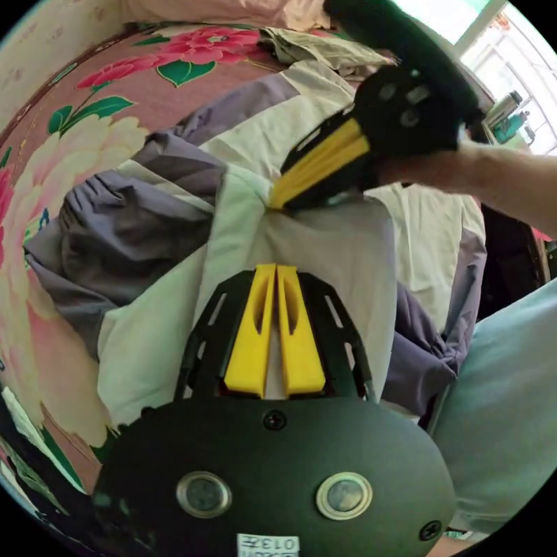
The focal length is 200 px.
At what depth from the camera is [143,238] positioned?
181 millimetres

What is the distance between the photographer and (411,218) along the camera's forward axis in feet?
0.928

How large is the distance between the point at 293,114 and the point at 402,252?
30.6 cm

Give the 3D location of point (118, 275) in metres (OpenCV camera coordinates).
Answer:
(-0.177, -0.001, 0.176)

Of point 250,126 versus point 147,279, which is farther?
point 250,126

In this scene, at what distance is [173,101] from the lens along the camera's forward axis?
268mm

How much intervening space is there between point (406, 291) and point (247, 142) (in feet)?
1.025

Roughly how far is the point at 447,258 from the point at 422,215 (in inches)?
3.84

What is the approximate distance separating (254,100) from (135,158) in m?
0.235

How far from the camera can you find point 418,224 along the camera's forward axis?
0.286 meters

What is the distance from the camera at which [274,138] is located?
0.264m

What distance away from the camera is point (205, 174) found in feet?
0.709

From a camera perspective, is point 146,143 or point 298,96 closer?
point 146,143

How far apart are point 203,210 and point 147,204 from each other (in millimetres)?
63

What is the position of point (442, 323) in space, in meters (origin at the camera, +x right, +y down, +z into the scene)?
(0.279, 0.081, 0.264)

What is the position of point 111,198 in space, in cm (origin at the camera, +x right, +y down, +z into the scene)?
(-18.4, -8.5, 15.8)

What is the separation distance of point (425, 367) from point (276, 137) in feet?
1.255

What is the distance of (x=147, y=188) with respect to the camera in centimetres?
17.6

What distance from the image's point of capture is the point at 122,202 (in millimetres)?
167

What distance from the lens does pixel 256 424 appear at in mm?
46

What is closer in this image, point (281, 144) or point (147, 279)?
point (147, 279)
